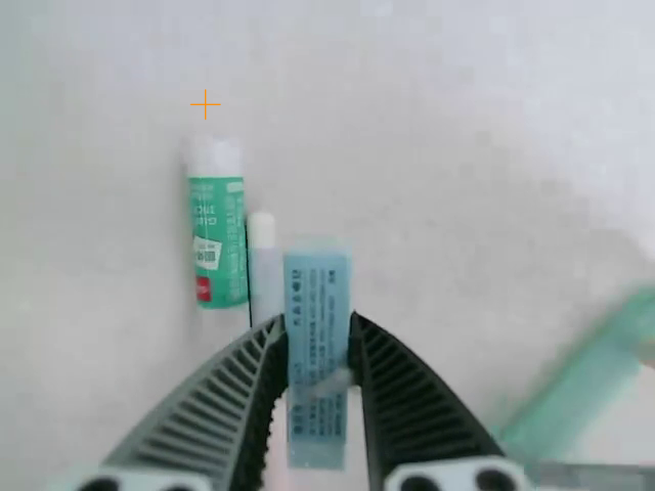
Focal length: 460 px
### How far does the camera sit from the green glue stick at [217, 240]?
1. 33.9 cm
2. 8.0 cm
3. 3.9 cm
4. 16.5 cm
4

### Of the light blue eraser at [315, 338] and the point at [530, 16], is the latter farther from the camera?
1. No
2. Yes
2

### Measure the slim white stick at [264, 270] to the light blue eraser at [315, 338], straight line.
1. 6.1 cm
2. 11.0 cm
1

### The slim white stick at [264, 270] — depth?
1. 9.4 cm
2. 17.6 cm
2

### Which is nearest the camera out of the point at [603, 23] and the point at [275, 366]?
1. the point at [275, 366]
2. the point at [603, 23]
1

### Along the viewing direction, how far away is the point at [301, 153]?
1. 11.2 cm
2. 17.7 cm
2

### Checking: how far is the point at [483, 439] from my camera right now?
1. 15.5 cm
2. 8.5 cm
2

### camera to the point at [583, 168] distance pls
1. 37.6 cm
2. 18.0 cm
2

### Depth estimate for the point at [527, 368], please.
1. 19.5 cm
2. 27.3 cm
1

